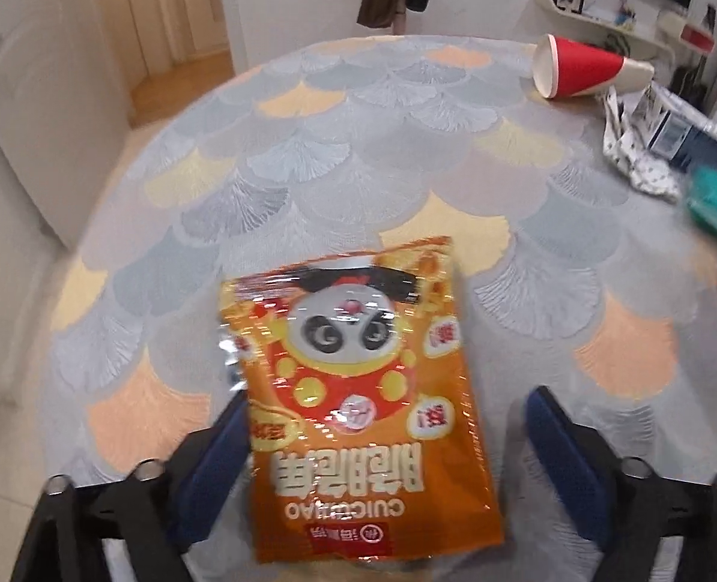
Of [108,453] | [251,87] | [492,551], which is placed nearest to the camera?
[492,551]

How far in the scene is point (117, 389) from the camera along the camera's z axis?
12.5 centimetres

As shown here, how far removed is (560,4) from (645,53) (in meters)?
0.70

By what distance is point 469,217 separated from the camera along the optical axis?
6.36 inches

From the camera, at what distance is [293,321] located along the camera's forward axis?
0.12 m

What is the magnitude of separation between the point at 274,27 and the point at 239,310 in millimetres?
1635

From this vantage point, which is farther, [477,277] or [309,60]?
[309,60]

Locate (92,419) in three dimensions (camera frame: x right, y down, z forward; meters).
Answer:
(-0.113, 0.052, 0.118)

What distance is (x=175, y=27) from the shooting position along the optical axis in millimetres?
2065

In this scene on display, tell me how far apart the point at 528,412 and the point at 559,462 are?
0.03 meters

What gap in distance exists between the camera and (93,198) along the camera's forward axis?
1.33 metres

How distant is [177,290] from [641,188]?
0.26 meters

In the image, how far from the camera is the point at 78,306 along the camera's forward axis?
0.486ft

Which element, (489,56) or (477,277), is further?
(489,56)

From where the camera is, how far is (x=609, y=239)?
152 millimetres

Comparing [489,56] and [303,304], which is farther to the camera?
[489,56]

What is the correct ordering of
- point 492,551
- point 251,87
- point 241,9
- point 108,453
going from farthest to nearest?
point 241,9 > point 251,87 > point 108,453 > point 492,551

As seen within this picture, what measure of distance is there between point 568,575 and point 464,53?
1.184 feet

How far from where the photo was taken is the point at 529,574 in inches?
3.21

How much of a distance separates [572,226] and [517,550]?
0.14m

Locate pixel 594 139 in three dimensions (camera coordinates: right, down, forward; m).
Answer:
(0.158, -0.105, 0.198)

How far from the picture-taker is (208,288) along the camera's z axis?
0.484 feet

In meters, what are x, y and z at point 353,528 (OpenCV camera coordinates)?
(-0.003, 0.067, 0.089)
